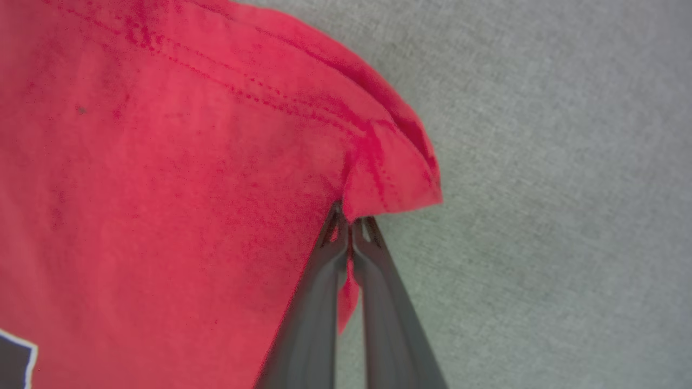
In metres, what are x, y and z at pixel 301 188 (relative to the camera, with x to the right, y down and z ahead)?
(-0.017, -0.002, 0.104)

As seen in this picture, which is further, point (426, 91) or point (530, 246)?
point (530, 246)

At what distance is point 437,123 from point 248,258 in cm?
9.0

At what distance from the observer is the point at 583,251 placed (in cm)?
12.4

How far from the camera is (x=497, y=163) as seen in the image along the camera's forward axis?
107 mm

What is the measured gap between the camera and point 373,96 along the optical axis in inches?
3.75

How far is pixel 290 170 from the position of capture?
0.345ft

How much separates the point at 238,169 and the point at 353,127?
4.8cm

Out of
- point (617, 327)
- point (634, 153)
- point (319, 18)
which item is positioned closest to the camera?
point (319, 18)

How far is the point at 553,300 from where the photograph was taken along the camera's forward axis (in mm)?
129

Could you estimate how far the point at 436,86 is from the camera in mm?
96

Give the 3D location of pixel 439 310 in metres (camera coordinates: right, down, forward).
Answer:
(0.043, 0.054, 0.121)

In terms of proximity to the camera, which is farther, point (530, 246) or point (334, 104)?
point (530, 246)

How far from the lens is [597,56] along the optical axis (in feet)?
0.337

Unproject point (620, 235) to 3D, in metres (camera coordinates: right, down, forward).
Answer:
(0.136, 0.021, 0.125)

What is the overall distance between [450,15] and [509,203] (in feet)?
0.255

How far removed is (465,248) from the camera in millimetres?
114

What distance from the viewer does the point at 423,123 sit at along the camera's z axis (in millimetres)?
99

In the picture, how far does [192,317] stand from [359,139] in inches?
3.96

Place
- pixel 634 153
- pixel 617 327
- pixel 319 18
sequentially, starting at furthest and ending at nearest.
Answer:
pixel 617 327 > pixel 634 153 > pixel 319 18

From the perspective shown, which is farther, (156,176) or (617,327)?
(617,327)

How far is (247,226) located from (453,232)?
85mm

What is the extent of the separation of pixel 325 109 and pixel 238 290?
0.080 m
